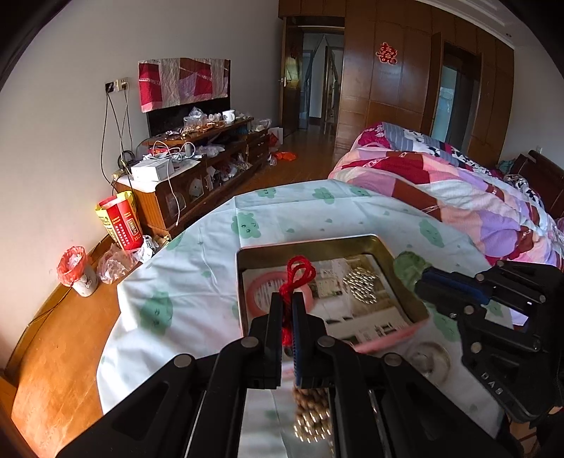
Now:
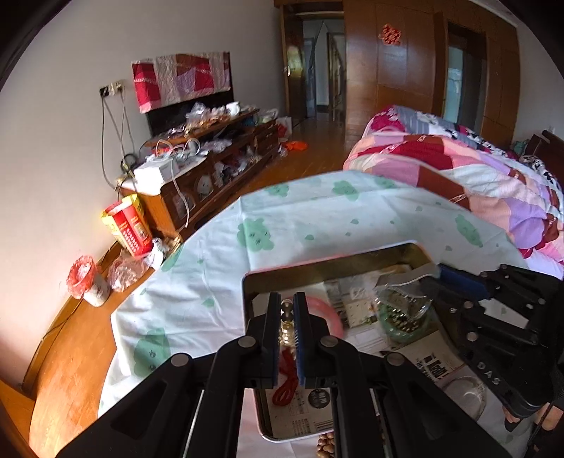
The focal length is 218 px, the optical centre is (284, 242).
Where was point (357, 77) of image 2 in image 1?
[351, 93]
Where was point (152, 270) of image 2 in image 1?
[140, 263]
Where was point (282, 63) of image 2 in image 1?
[279, 74]
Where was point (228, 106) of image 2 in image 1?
[224, 113]
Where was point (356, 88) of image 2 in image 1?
[349, 104]
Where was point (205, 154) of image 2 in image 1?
[199, 157]
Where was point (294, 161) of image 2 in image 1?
[282, 171]
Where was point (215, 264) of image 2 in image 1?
[213, 246]
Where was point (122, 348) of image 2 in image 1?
[128, 309]
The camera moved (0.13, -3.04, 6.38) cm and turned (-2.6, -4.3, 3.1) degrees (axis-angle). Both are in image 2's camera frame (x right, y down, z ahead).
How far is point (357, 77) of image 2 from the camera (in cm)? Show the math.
In image 1: (351, 93)
Lens distortion: too large to triangulate
Estimated depth ~ 210.6 cm
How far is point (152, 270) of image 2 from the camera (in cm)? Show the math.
In image 1: (140, 263)
Lens distortion: too large to triangulate
Estimated depth ~ 104.1 cm
